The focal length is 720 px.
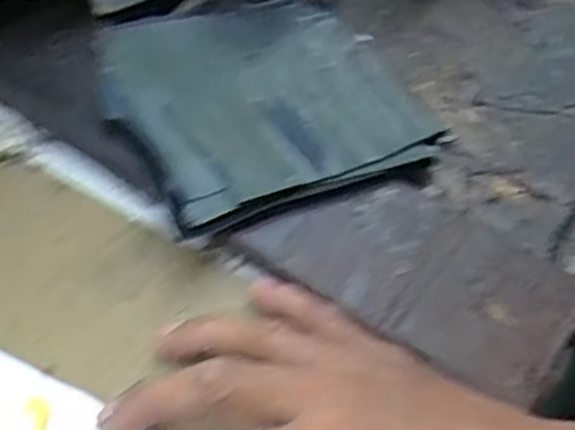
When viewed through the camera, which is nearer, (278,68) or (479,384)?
(479,384)

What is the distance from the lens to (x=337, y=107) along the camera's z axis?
38.2cm

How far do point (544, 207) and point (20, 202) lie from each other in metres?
0.273

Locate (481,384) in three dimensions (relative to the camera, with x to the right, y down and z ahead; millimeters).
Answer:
(81, 71, 298)

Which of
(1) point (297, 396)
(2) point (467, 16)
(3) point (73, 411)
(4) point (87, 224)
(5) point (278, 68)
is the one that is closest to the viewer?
(1) point (297, 396)

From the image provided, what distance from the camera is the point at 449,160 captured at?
39.8 cm

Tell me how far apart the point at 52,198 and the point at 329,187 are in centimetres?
14.3

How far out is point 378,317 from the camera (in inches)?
12.41

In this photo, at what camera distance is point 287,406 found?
0.258m

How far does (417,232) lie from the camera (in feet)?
1.142

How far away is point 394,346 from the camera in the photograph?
0.294 meters

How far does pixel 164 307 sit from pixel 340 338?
0.089 m

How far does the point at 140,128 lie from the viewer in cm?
36.7

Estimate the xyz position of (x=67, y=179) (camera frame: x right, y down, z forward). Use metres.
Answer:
(-0.116, -0.019, 0.385)

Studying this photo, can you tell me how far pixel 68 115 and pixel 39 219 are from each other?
59 millimetres

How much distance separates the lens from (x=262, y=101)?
0.388m

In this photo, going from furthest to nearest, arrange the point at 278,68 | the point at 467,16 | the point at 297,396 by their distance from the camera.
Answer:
1. the point at 467,16
2. the point at 278,68
3. the point at 297,396

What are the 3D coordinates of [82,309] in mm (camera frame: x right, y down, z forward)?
(-95, 44, 335)

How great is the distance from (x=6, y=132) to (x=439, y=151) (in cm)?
24.5

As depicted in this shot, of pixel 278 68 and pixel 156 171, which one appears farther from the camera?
pixel 278 68

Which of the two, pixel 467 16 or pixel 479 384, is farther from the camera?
pixel 467 16

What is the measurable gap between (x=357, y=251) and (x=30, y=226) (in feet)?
0.538

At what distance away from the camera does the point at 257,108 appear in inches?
15.06
